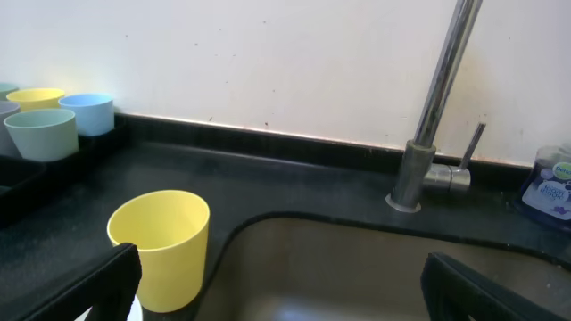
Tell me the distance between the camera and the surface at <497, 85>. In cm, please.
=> roughly 42.6 centimeters
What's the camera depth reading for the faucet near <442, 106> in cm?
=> roughly 34.5 centimeters
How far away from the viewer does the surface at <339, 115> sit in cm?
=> roughly 47.6 centimeters
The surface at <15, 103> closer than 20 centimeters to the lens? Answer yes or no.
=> no
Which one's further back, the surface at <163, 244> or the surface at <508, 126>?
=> the surface at <508, 126>
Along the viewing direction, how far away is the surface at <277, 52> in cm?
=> roughly 44.5 centimeters
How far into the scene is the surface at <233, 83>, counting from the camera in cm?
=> roughly 47.8 centimeters
